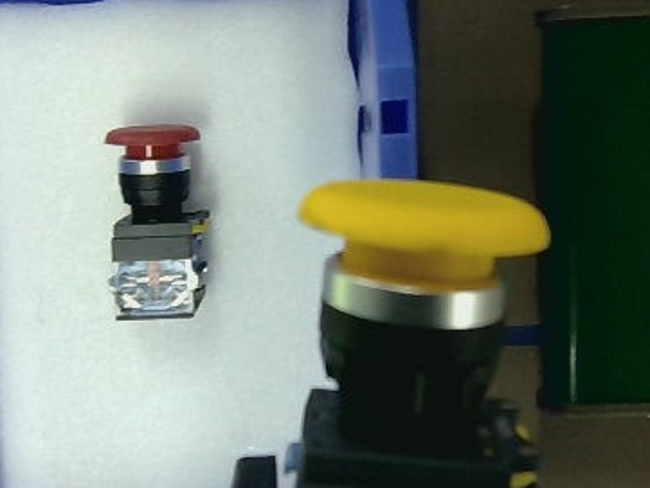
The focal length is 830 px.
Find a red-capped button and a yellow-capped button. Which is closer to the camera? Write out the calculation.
Red-capped button: at (155, 139), depth ≈ 32.8 cm
Yellow-capped button: at (424, 233), depth ≈ 12.3 cm
Depths: 12.3 < 32.8
Closer: yellow-capped button
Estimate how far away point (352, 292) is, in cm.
12.4
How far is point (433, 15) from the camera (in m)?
0.386
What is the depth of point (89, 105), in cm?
36.1
